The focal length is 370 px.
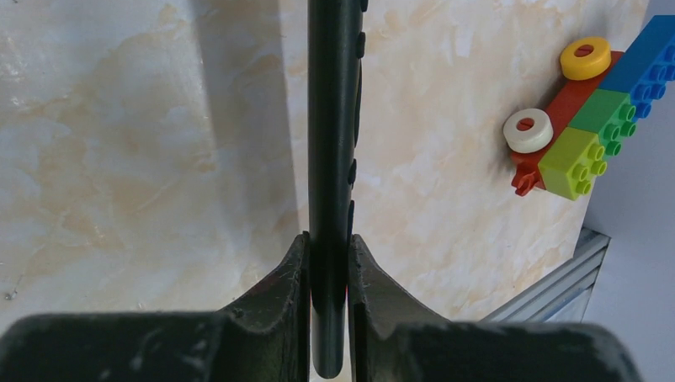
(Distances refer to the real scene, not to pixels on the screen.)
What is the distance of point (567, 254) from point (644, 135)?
14.3 cm

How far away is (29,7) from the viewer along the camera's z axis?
10.1 cm

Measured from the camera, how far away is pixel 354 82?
9.6cm

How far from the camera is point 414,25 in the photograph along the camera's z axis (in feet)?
0.560

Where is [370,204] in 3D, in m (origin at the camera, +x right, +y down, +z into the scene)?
(0.018, 0.007, 0.200)

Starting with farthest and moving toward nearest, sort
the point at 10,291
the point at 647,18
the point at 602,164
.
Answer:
the point at 647,18 > the point at 602,164 > the point at 10,291

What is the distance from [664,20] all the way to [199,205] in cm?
29.9

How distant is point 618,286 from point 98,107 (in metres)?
0.550

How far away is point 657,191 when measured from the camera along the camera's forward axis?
370 mm

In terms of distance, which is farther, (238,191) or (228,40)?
(238,191)

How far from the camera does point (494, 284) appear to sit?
0.318 m

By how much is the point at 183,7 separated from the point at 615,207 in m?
0.479

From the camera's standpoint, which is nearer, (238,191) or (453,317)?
(238,191)

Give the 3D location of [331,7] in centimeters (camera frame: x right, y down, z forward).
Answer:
(-0.1, -4.3, 8.5)

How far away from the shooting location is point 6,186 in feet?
0.369

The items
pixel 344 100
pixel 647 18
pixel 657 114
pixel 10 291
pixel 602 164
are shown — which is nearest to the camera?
pixel 344 100

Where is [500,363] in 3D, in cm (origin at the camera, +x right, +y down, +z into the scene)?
(1.4, 1.5, 3.1)

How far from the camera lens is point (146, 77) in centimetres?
12.2

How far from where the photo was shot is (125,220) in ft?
0.443

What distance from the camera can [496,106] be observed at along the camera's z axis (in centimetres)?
22.6

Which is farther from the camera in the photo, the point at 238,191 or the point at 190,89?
the point at 238,191

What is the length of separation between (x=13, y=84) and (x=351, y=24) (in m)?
0.098

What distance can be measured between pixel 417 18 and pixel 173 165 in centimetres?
12.7
